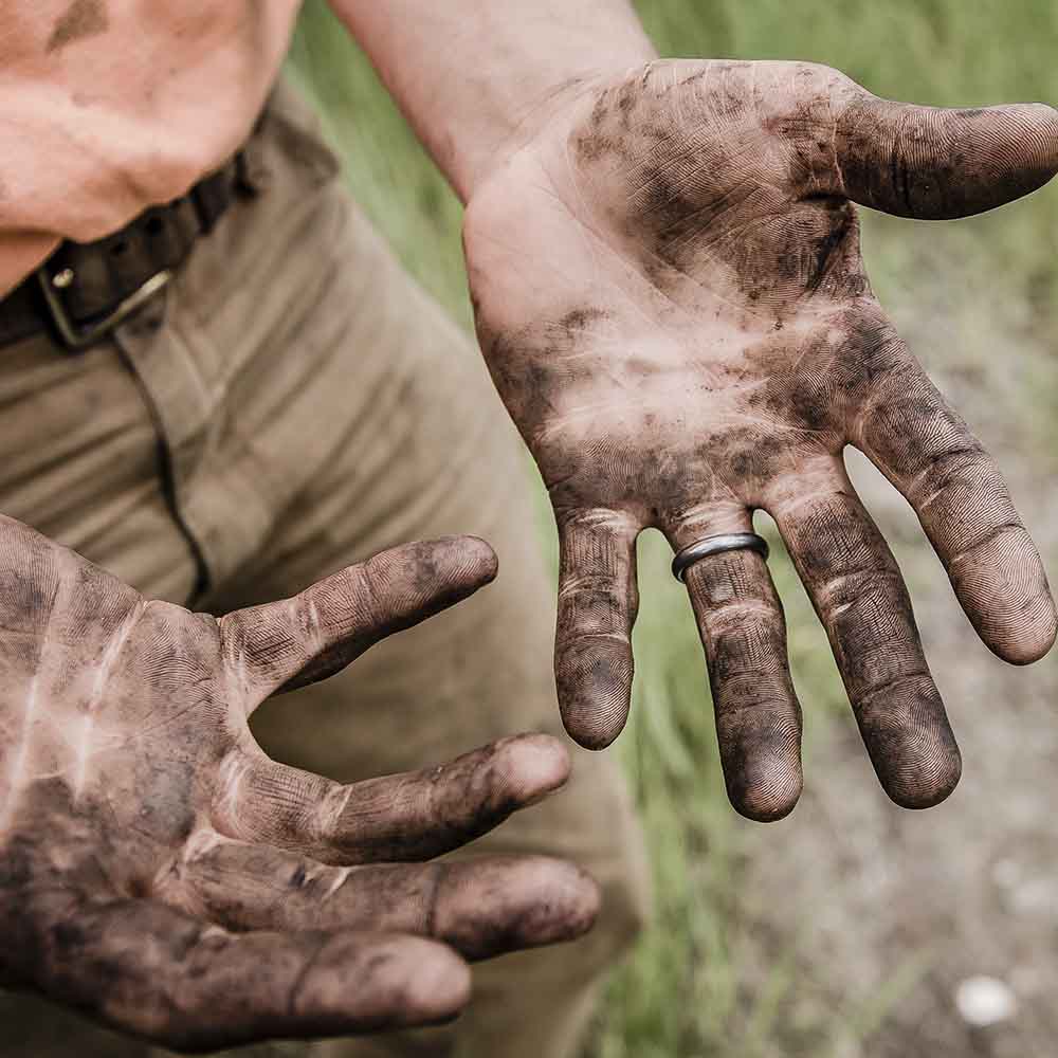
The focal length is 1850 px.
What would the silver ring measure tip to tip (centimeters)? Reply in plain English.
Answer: The overall length of the silver ring works out to 2.6 cm.
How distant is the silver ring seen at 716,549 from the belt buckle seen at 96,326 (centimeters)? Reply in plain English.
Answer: The direct distance between the belt buckle seen at 96,326 and the silver ring seen at 716,549 works out to 19.1 cm.
